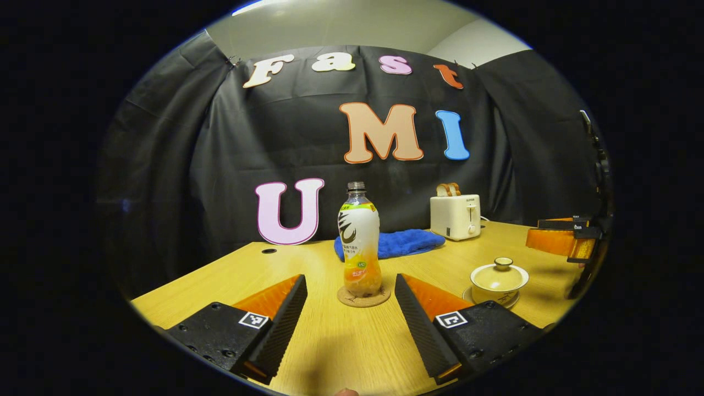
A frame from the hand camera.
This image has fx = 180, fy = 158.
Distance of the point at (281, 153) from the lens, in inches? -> The camera is 23.7 inches from the point at (281, 153).
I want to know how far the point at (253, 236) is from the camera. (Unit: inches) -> About 23.9 inches from the camera.
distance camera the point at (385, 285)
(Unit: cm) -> Depth: 25.6 centimeters.
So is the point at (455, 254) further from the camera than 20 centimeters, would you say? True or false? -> True.
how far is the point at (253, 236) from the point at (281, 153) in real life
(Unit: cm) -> 38.0 centimeters
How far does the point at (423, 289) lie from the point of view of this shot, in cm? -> I'd say 10.5 centimeters.
